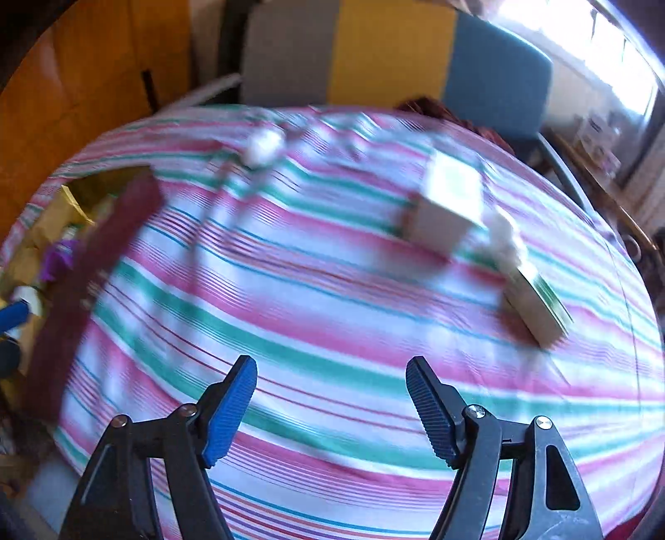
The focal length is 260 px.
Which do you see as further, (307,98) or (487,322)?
(307,98)

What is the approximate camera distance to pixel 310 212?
0.224 meters

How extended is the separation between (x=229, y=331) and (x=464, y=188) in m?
0.220

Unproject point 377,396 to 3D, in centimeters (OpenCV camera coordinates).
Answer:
(2.9, 6.6, 14.8)

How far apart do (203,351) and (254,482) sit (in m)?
0.090

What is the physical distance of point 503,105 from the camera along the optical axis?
1.695 ft

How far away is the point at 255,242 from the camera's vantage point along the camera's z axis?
0.199 m

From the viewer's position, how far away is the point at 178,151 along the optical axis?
293 mm

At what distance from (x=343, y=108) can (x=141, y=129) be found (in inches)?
18.48

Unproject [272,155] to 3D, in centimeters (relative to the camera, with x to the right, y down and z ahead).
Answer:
(-6.4, -14.9, 24.9)

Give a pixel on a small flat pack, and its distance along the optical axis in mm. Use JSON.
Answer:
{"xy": [536, 303], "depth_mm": 162}

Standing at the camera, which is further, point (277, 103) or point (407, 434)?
point (277, 103)

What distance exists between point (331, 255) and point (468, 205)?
121mm

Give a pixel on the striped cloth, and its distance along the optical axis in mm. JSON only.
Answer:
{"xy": [290, 312], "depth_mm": 173}

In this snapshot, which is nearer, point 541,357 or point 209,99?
point 541,357

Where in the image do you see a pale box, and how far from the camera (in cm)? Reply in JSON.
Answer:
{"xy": [449, 205], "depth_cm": 17.5}

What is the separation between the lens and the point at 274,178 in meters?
0.231

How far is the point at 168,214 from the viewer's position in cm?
21.7

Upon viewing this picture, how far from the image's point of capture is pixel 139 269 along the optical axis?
183 millimetres

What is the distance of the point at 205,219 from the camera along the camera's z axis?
0.695ft
